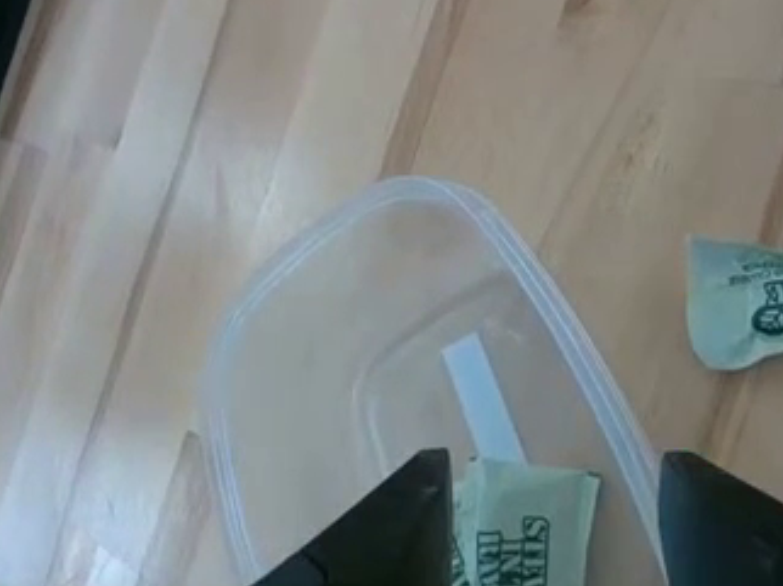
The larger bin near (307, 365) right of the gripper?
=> No
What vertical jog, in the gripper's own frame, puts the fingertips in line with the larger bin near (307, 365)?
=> Down: 32 mm
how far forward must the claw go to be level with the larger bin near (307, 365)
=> 129 mm
